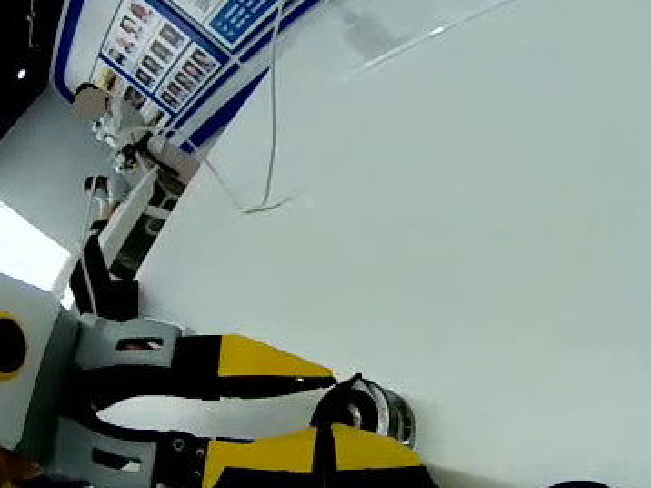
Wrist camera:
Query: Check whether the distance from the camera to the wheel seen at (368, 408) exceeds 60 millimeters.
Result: Yes
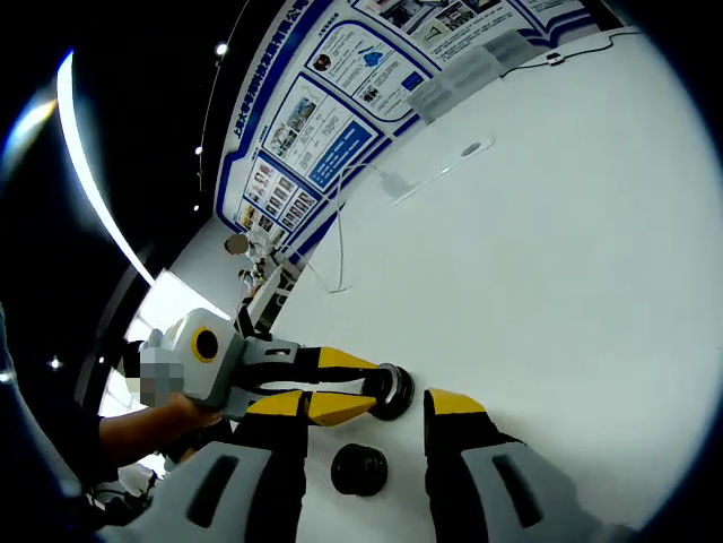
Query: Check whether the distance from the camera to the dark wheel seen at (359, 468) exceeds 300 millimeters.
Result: No
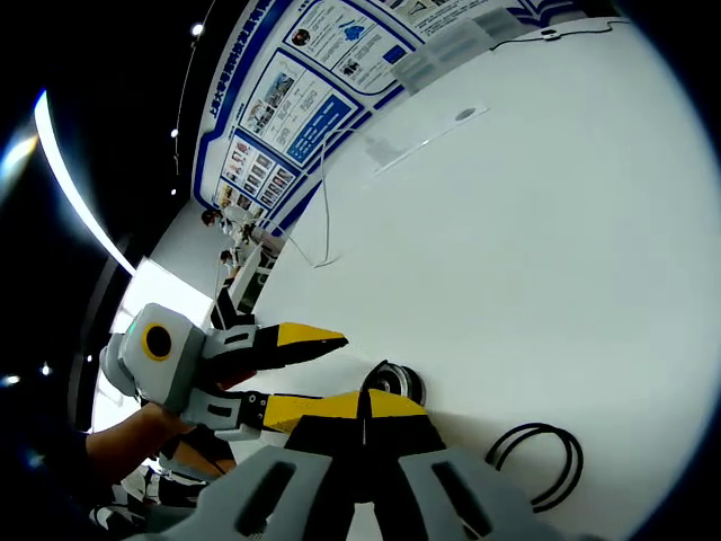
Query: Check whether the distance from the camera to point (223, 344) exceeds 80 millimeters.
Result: Yes
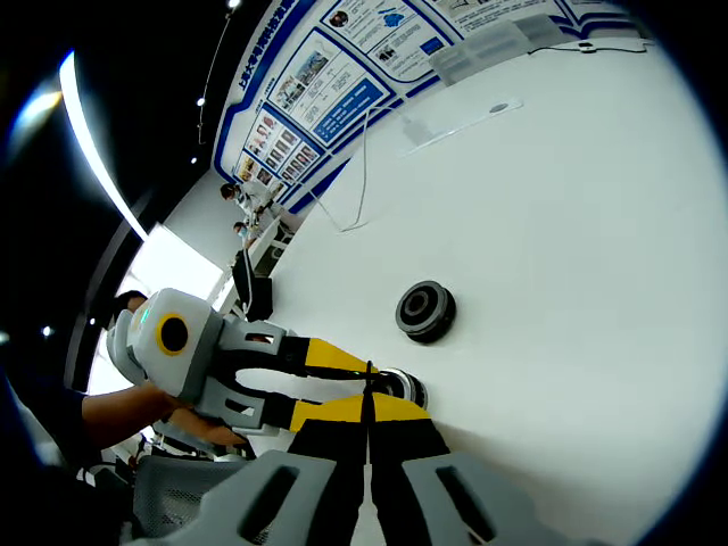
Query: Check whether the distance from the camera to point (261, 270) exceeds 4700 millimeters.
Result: No
